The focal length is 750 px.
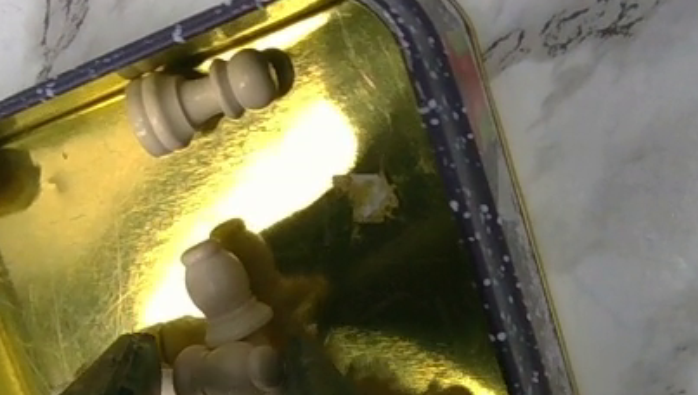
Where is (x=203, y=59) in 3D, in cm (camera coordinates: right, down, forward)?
(-2.8, -2.6, 14.1)

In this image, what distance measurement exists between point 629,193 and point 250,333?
0.076 meters

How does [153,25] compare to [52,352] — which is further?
[52,352]

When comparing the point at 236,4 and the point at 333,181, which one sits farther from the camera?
the point at 333,181

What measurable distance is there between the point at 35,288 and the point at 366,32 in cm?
10.2

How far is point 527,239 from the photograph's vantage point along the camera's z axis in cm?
14.2

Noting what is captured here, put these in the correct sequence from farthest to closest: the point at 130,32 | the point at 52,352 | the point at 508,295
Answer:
1. the point at 52,352
2. the point at 130,32
3. the point at 508,295

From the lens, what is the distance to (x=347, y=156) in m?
0.149

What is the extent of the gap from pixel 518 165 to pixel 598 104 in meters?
0.017

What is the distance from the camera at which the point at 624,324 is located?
148 mm

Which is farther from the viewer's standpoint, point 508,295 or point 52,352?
point 52,352

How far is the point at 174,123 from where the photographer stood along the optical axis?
0.462ft

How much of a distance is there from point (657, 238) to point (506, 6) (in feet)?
0.162

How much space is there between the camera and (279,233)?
6.20 inches

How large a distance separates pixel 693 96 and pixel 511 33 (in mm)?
32

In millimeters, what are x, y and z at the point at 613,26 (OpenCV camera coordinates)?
(44, -28, 136)

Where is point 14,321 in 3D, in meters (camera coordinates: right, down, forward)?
(-0.086, 0.032, 0.182)

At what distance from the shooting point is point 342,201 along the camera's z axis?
0.152m

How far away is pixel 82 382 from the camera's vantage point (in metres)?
0.111

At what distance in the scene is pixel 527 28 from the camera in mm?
140

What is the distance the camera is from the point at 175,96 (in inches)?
5.52

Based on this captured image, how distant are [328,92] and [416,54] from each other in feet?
0.189

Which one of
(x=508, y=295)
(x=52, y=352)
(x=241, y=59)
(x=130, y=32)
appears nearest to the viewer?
(x=508, y=295)
